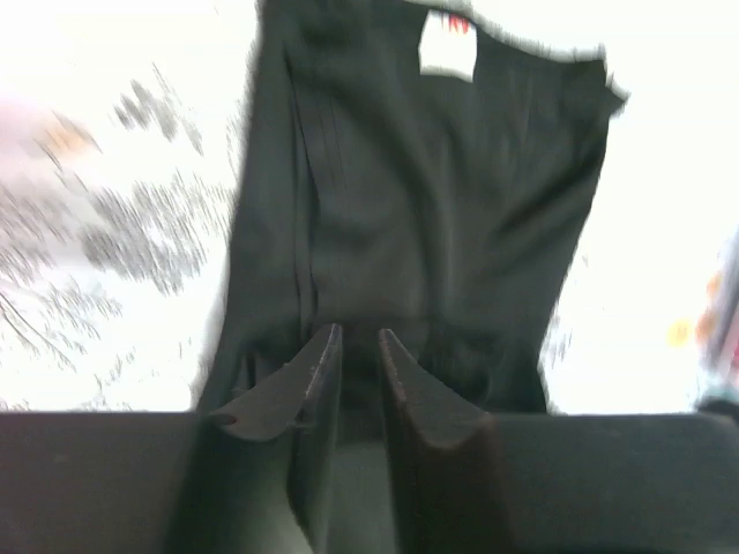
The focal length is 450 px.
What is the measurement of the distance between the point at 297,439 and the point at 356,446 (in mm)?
212

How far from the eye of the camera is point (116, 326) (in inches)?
7.85

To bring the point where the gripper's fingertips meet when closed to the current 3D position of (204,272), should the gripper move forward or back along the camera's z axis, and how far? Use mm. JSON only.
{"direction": "forward", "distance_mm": 61}

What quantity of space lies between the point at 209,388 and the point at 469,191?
0.173m

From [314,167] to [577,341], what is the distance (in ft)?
0.772

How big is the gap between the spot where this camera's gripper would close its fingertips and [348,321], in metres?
0.095

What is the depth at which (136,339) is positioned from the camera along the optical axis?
0.205 metres

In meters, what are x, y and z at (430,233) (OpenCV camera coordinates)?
(0.038, -0.026, 0.247)

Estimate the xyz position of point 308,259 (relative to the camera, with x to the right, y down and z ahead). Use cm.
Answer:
(-2.6, -1.1, 22.7)

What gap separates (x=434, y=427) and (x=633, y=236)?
325 millimetres

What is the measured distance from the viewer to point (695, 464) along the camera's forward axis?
31 mm

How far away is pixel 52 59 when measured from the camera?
0.168 m

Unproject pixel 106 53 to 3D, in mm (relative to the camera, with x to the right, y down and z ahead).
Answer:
(-99, -89, 175)

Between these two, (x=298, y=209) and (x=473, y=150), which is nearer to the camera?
(x=298, y=209)

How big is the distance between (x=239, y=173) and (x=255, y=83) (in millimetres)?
40

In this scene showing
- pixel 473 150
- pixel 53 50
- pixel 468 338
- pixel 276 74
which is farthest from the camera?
pixel 468 338

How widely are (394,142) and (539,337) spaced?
16.8cm

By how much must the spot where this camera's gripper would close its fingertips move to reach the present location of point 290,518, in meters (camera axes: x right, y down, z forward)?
(-0.008, 0.015, -0.087)

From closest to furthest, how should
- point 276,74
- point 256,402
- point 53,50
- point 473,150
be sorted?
1. point 256,402
2. point 53,50
3. point 276,74
4. point 473,150

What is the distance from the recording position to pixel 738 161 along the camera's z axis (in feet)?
1.171

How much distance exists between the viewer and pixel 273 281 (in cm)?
22.0

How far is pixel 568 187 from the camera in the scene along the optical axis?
0.941 feet

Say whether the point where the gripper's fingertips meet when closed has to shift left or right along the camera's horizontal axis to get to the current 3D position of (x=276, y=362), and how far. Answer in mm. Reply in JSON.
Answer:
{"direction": "left", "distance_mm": 41}

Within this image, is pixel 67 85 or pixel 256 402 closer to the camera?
pixel 256 402

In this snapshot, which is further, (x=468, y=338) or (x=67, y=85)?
(x=468, y=338)

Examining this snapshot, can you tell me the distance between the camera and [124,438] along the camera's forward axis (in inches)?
1.28

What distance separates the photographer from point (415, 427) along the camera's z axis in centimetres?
6.6
